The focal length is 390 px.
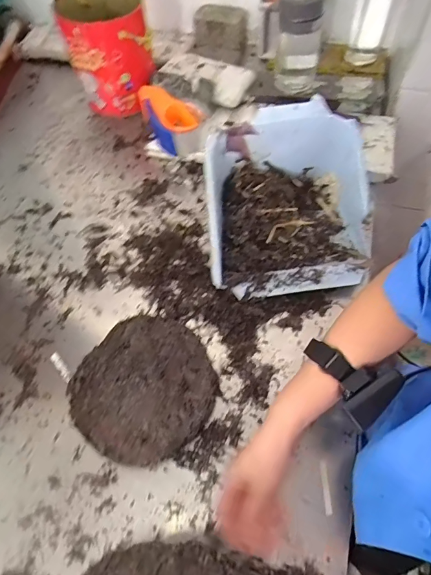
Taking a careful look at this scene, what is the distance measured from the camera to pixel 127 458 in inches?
19.12

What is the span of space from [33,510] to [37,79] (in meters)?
1.02

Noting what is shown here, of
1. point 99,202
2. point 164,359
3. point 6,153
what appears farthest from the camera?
point 6,153

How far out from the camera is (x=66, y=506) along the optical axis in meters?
0.48

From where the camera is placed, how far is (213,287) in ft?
2.04

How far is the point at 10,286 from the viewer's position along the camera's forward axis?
2.148 ft

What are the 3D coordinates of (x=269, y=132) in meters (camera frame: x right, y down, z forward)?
(0.091, -0.261, 0.657)

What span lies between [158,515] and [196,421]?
0.12m

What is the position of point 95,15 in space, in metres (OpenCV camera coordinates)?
(-0.275, -0.623, 0.892)

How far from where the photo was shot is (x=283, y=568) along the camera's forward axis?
1.427 feet

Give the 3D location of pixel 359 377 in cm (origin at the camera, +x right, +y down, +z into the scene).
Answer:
(14.9, 9.3, 40.3)

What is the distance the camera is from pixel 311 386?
0.43m

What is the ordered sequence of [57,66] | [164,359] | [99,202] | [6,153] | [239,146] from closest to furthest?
[164,359] → [239,146] → [99,202] → [6,153] → [57,66]

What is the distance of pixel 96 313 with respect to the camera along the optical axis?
615 mm

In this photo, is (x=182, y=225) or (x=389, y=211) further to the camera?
(x=389, y=211)

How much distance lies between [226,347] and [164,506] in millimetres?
219

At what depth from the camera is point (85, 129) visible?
2.814 ft

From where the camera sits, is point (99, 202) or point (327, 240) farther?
point (99, 202)

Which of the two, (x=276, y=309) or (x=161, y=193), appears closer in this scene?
(x=276, y=309)

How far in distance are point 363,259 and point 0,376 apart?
584 millimetres

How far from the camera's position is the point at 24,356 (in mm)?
588

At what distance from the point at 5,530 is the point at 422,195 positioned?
1095mm

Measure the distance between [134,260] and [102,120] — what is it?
17.11 inches
